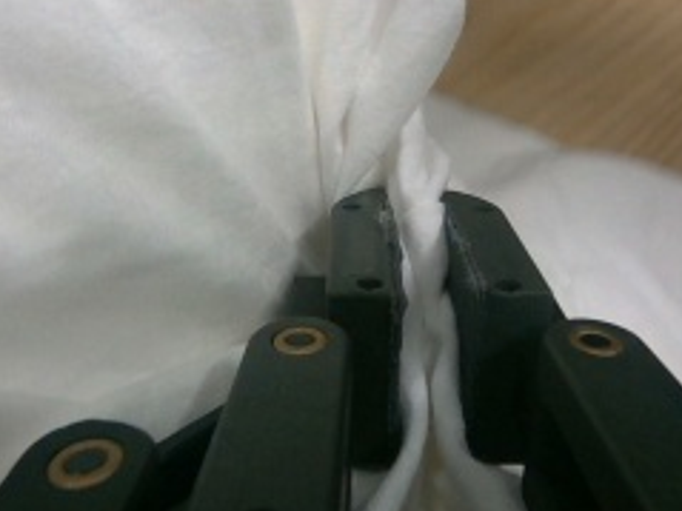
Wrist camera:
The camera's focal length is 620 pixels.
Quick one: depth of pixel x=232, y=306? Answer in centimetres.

I'd say 11.3 cm.

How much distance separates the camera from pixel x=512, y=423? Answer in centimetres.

Roughly 8.0 cm from the viewpoint.

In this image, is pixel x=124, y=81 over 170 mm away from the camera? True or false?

false

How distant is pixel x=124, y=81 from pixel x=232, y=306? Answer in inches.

I get 1.8 in.

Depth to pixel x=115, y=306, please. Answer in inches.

It's 4.1 in away.

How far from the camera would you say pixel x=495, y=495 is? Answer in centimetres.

8.2 cm.

